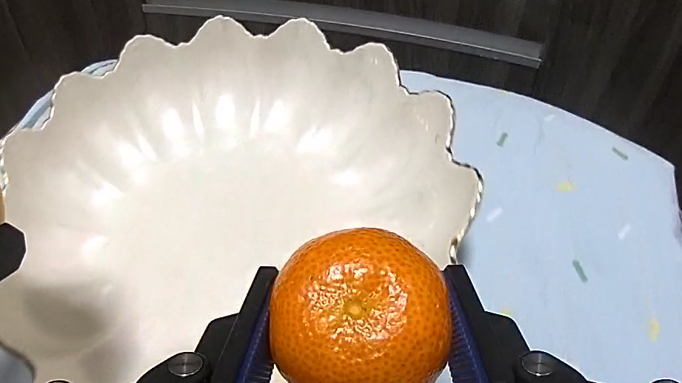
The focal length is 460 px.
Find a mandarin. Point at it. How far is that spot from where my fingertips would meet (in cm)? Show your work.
Where the fingertips would meet: at (363, 283), depth ≈ 12.9 cm
Mandarin: at (360, 317), depth ≈ 8.8 cm
Forward = object depth - fingertip depth = 8.8 - 12.9 = -4.1 cm
Right of the fingertips ≈ -0.1 cm
Down from the fingertips ≈ -0.5 cm
Total distance = √(forward² + right² + down²) = √((-4.1)² + (-0.1)² + (-0.5)²) = 4.1 cm
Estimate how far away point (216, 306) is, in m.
0.234
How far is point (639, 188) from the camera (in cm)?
29.3
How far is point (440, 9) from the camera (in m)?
0.533
